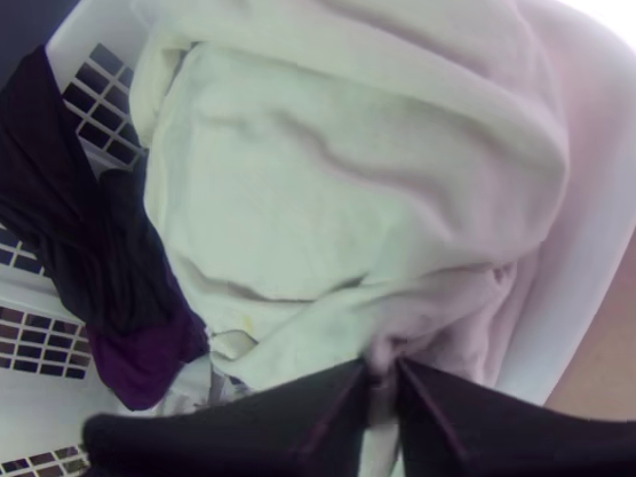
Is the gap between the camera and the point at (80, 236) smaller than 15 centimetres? No
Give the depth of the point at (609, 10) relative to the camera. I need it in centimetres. 30.2 centimetres
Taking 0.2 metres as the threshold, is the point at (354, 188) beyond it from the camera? No
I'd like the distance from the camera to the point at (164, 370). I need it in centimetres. 38.3 centimetres
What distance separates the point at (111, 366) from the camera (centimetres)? 39.7 centimetres
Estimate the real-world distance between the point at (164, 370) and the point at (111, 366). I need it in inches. 3.1 inches
